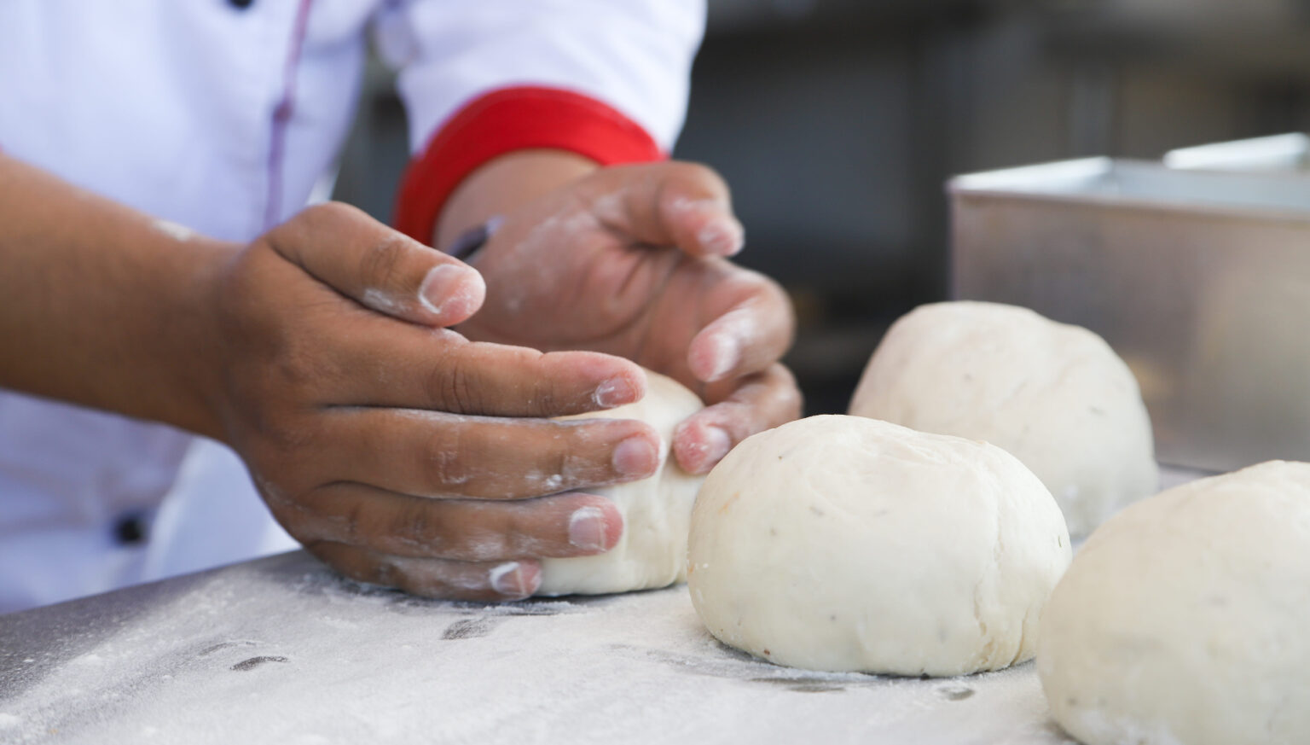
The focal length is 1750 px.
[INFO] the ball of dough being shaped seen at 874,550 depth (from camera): 17.9 in
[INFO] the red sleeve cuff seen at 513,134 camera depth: 27.6 in
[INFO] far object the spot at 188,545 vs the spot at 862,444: the spot at 188,545
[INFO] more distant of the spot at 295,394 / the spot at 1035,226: the spot at 1035,226
